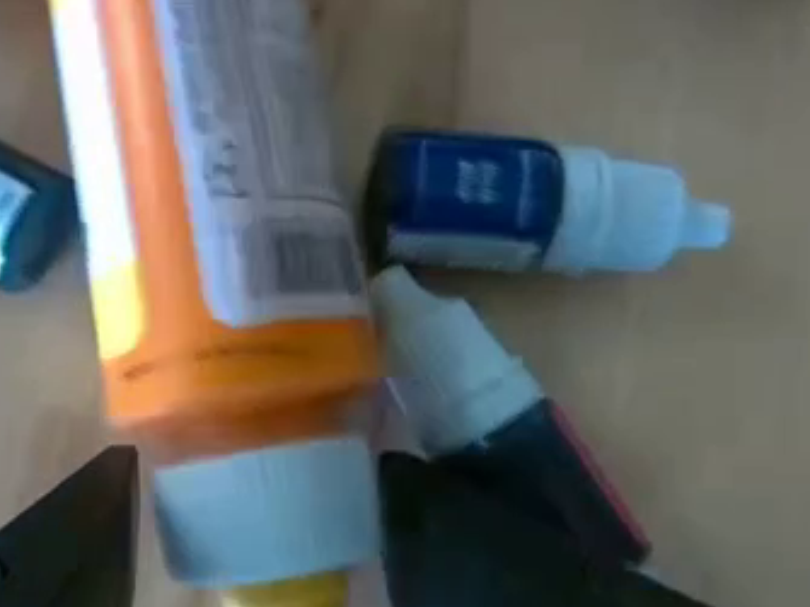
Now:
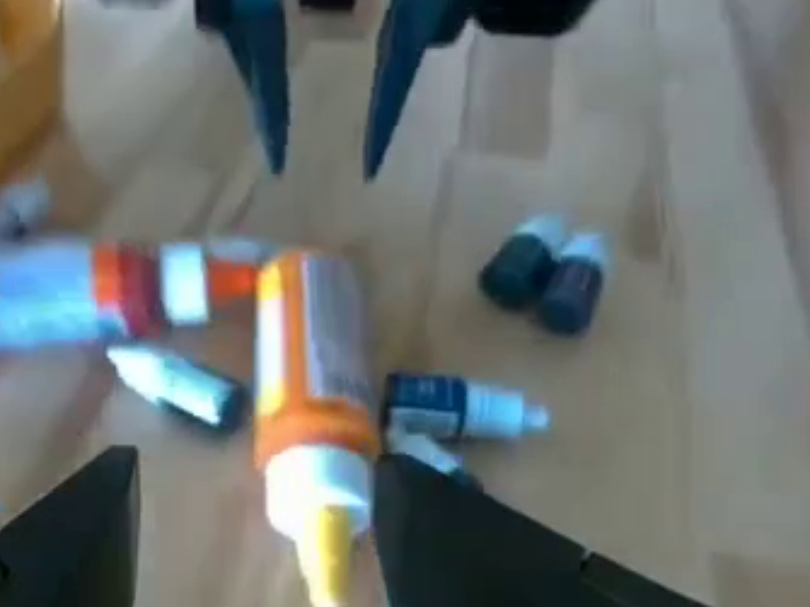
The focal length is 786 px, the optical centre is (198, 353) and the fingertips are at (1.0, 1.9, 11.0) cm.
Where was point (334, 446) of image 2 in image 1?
[284, 442]
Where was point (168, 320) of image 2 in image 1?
out of view
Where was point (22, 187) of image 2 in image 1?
out of view
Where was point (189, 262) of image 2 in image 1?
out of view
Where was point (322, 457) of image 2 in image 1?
[261, 475]
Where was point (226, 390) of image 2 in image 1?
[15, 197]
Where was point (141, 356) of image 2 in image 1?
out of view
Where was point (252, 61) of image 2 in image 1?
out of view
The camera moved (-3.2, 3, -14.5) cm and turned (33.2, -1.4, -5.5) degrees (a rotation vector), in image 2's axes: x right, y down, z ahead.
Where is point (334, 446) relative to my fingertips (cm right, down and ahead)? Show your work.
Match in image 1: (284, 442)
Lens distortion: small
Corrected for the turn = (284, 442) rotated by (-33.2, 1.4, 5.5) degrees = (294, 1018)
Parallax in y = 1018 - 446 = 572 px
Pixels from centre = 1018 - 353 = 665 px
Depth = (focal length * move down - pixels from centre * move ahead) / parallax = (786 * 3 - 665 * (-14.5)) / 572 = (2358 - (-9642.5)) / 572 = 12000.5 / 572 = 21.0 cm
Right of the camera = (x - centre x) * depth / focal length = (334 - 198) * 21.0 / 786 = 3.6 cm
Down from the camera = (y - centre y) * depth / focal length = (446 - 353) * 21.0 / 786 = 2.5 cm
From the fingertips = (right, down, depth) - fingertips = (3.6, 2.5, 21.0) - (1.0, 1.9, 11.0) = (2.6, 0.6, 10.0) cm
Between the fingers? no
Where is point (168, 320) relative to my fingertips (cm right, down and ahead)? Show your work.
Match in image 1: out of view, so can't triangulate
Depth by eye ~ 28.1 cm
Right of the camera = (x - centre x) * depth / focal length = (168 - 198) * 28.1 / 786 = -1.1 cm
Down from the camera = (y - centre y) * depth / focal length = (320 - 353) * 28.1 / 786 = -1.2 cm
From the fingertips = (right, down, depth) - fingertips = (-1.1, -1.2, 28.1) - (1.0, 1.9, 11.0) = (-2.1, -3.1, 17.1) cm
Between the fingers? no
